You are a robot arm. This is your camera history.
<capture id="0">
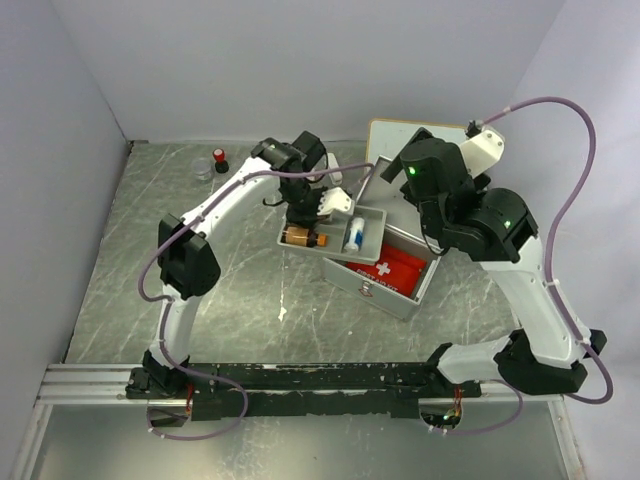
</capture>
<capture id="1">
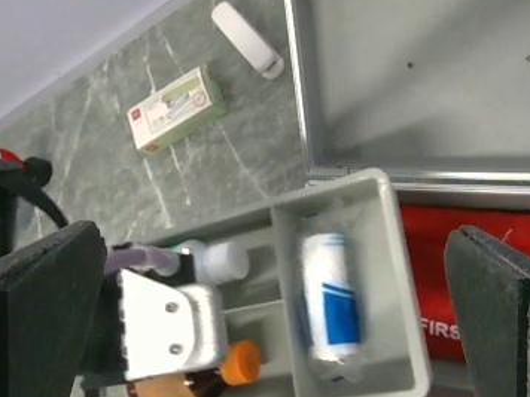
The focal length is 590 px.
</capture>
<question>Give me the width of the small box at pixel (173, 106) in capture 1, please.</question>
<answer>61 millimeters</answer>
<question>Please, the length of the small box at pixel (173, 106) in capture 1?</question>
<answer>118 millimeters</answer>
